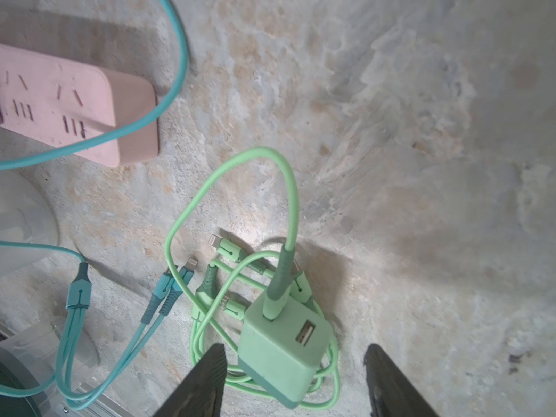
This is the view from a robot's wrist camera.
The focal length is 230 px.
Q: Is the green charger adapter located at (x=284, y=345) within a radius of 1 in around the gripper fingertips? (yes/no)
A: yes
